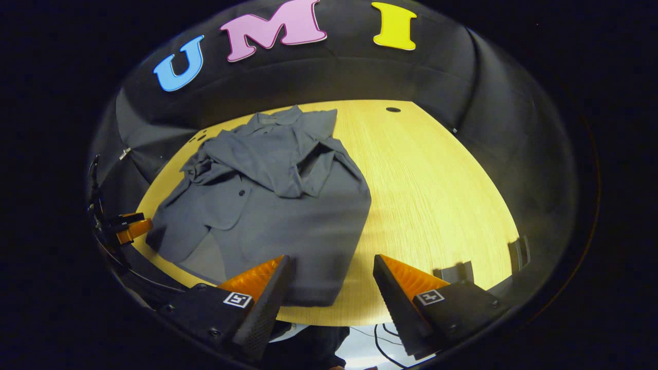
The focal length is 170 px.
<question>Can you tell how far the point at (327, 165) is from the camera (cm)?</question>
<answer>26.8</answer>
<question>The point at (385, 202) and the point at (405, 160): which is further from the camera?</question>
<answer>point at (405, 160)</answer>
<question>Camera distance of the point at (205, 222) (cm)?</question>
<answer>21.2</answer>
<question>What's the distance from my viewpoint to the point at (364, 198) (cm)?</question>
<answer>22.4</answer>
<question>Estimate the distance from the camera to the point at (350, 181). I need it in cm.</question>
<answer>24.9</answer>
<question>depth of the point at (415, 184)
I need it in cm.</question>
<answer>24.3</answer>
